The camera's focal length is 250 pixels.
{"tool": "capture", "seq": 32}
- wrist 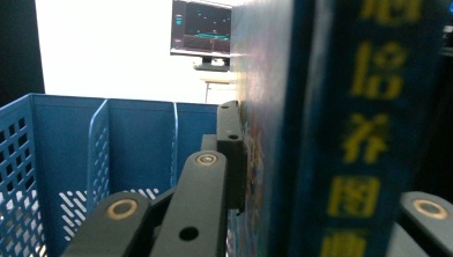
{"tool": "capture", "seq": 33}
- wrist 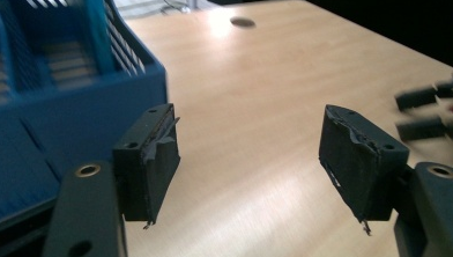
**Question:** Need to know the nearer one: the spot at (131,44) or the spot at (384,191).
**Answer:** spot at (384,191)

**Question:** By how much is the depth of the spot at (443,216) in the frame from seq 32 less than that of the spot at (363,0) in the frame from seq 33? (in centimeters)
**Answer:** 108.8

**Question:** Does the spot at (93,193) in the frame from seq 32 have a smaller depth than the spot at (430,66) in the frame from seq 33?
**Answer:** yep

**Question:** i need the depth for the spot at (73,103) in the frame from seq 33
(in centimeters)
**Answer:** 15.0

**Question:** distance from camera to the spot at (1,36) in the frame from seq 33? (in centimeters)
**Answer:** 17.9

